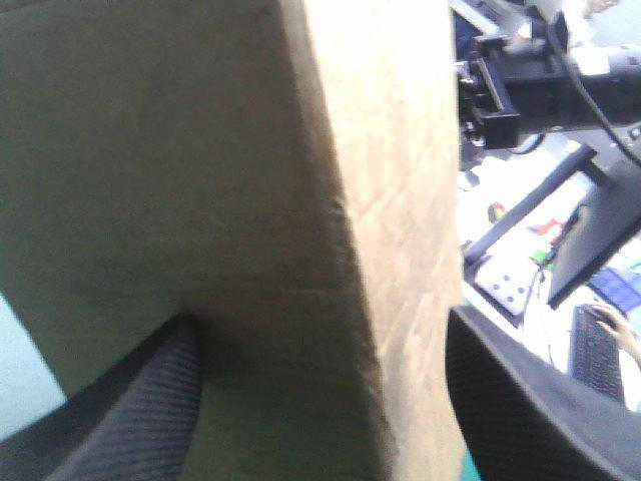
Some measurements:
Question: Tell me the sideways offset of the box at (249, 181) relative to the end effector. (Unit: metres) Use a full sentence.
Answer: The lateral move that lines the hand up with the box at (249, 181) is 0.015m left.

